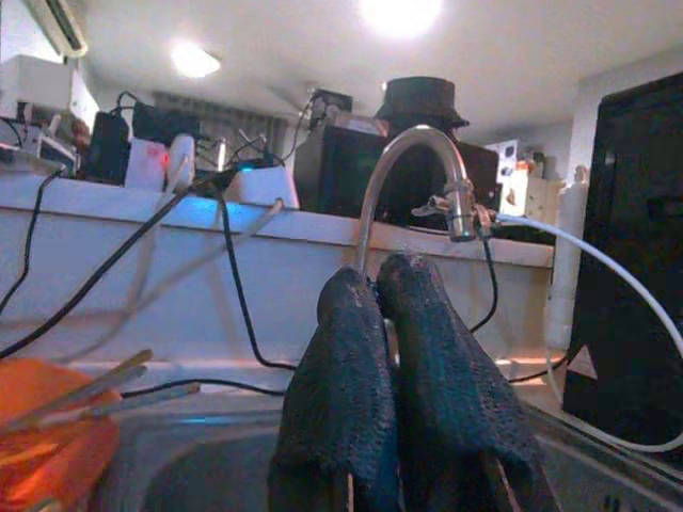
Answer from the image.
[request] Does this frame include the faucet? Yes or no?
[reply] yes
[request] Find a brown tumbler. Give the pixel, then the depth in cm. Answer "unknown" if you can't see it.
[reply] unknown
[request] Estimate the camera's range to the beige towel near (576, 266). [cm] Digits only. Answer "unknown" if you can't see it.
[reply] unknown
